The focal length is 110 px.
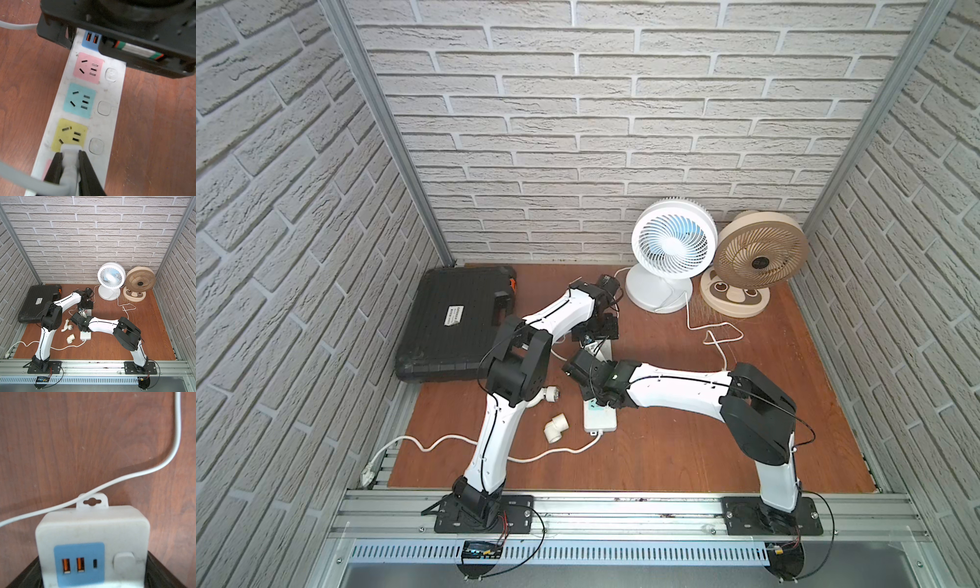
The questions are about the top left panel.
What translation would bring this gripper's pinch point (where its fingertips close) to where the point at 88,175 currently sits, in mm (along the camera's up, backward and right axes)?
(6, 25, 15)

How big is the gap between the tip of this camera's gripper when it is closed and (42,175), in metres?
0.040

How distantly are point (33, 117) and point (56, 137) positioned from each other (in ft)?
0.169

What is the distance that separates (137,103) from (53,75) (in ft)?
0.444

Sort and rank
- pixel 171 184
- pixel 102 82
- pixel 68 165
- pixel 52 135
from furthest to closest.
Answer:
pixel 171 184, pixel 102 82, pixel 52 135, pixel 68 165

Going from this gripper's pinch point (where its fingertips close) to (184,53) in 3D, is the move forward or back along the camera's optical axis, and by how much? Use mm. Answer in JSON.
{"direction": "back", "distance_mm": 18}

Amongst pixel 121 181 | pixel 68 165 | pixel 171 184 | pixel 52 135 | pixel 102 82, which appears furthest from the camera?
pixel 171 184

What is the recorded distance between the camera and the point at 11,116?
124 mm

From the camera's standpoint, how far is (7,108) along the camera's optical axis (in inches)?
4.91

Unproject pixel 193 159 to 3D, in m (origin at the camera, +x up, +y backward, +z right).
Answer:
(-0.084, -0.196, 0.134)

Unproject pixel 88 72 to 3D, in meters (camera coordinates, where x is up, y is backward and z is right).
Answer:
(0.028, -0.129, -0.012)

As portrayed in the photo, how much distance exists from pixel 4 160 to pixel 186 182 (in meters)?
0.245

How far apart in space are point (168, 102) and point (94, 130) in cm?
14.3

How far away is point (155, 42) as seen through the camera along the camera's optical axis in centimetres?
7.1

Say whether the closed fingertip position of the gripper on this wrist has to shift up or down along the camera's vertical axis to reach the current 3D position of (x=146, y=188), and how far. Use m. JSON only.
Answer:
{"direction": "down", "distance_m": 0.062}

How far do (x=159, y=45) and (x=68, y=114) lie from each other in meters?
0.090

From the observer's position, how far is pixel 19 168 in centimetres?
11.8

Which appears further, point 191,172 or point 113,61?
point 191,172

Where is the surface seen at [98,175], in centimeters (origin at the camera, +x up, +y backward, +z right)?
(-7.2, -11.3, -0.1)

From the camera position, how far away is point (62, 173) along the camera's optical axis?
0.070m

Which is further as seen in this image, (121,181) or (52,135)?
(121,181)

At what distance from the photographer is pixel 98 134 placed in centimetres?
12.0

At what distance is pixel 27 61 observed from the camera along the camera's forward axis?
145 millimetres

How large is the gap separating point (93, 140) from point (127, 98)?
0.092 metres

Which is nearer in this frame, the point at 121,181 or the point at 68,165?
the point at 68,165

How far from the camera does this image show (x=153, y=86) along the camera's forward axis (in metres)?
0.203

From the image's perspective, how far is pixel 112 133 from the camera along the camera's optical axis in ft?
0.412
